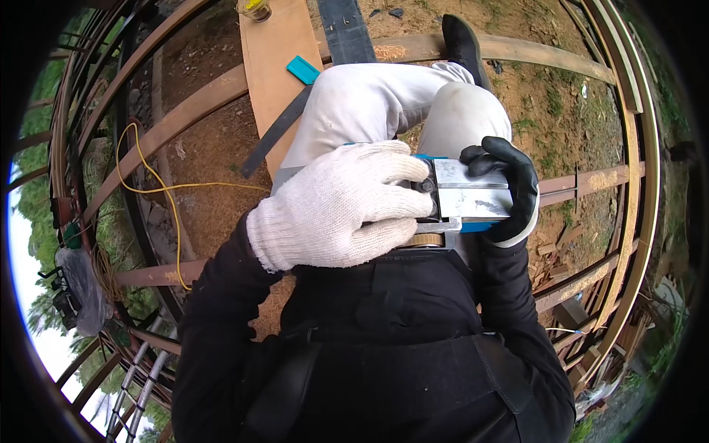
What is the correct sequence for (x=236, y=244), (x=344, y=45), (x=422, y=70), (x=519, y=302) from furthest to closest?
1. (x=344, y=45)
2. (x=422, y=70)
3. (x=519, y=302)
4. (x=236, y=244)

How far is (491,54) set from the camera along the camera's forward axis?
0.478m

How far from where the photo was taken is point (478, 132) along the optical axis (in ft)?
0.885

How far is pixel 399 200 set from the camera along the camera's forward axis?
18.5 centimetres

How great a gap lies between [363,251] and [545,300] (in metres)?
1.044

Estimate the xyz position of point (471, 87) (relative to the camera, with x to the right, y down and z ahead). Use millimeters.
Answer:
(175, -199, 274)

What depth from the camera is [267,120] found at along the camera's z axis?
45.9 centimetres

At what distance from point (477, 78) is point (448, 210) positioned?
19.51 inches

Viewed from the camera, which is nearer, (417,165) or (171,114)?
(417,165)

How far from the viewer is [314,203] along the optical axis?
174mm

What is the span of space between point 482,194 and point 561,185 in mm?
711

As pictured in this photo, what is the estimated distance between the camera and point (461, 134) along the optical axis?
0.279 m

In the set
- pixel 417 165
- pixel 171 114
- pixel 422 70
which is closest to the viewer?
pixel 417 165

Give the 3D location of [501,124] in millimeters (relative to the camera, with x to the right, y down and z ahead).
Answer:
(222, -143, 276)

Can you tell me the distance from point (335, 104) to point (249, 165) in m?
0.304

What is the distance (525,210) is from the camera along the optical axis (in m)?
0.183

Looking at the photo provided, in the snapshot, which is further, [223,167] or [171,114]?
[223,167]

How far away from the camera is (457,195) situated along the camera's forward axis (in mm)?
224

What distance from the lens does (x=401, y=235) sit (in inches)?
7.65

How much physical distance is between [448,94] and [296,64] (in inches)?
13.46

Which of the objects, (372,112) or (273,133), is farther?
(273,133)

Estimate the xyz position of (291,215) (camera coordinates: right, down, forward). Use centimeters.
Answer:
(-5.3, -0.2, 17.8)

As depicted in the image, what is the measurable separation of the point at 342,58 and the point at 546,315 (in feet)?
9.566
